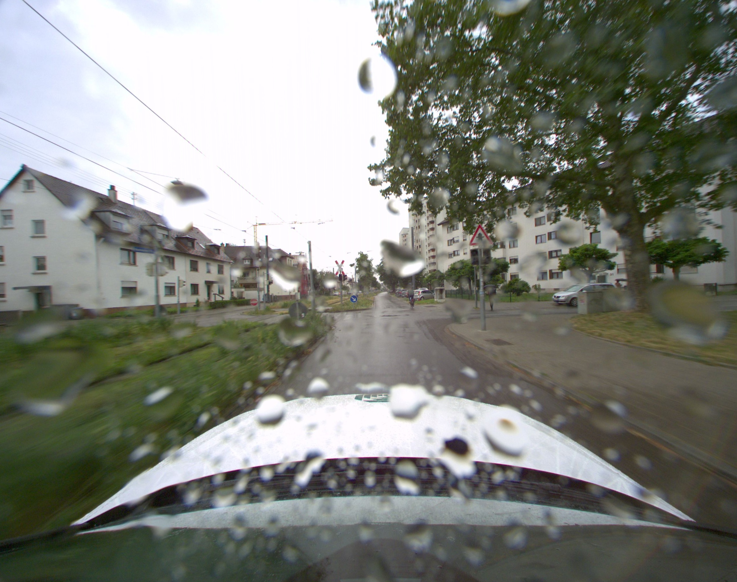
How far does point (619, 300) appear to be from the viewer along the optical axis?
473 inches

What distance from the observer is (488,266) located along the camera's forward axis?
30090 mm

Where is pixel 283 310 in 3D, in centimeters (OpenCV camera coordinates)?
(-790, 186, 2415)

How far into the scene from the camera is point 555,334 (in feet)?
26.3

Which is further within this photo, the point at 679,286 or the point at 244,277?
the point at 244,277

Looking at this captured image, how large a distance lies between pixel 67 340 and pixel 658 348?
15.9m

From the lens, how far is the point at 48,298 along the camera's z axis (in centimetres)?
2087

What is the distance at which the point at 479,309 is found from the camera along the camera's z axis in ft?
68.4

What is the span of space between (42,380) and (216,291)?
3628 centimetres

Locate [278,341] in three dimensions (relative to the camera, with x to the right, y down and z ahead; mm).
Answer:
(-1992, 1070, 5774)

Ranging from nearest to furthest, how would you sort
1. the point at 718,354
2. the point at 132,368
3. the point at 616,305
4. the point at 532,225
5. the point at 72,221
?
the point at 718,354, the point at 132,368, the point at 616,305, the point at 72,221, the point at 532,225

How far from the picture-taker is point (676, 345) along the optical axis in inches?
224

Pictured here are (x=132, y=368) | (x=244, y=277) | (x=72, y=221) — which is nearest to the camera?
(x=132, y=368)

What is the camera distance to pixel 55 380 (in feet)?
15.9

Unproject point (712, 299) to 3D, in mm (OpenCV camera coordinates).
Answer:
(25436, 750, 20731)

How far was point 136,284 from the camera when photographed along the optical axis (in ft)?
81.1

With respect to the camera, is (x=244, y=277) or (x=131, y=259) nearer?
(x=131, y=259)

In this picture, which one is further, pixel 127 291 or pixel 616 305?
pixel 127 291

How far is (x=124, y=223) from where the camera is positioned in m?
24.4

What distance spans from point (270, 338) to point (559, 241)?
44670 mm

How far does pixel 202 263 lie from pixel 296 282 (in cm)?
2957

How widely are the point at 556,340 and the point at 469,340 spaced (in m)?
2.19

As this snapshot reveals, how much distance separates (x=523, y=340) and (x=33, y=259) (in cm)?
3323
